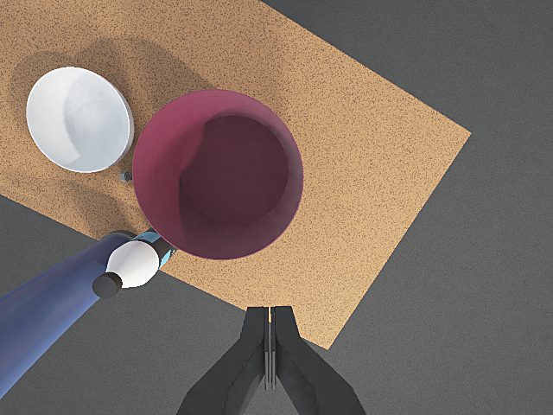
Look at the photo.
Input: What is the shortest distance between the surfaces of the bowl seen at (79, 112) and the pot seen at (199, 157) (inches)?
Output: 3
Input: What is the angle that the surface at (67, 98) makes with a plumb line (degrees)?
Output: 53
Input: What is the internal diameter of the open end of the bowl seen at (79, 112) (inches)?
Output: 6
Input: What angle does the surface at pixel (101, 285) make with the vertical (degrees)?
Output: 90
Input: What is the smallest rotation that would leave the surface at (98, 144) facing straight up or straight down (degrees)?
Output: 1
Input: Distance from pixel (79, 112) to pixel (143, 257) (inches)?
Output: 12
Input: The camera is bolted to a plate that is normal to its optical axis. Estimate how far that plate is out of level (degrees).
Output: 12
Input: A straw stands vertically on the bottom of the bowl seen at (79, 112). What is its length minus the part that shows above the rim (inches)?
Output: 2
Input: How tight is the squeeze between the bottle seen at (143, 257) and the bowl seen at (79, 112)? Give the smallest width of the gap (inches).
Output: 5
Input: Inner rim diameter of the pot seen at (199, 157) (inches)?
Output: 9
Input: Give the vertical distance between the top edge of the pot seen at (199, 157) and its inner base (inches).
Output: 6
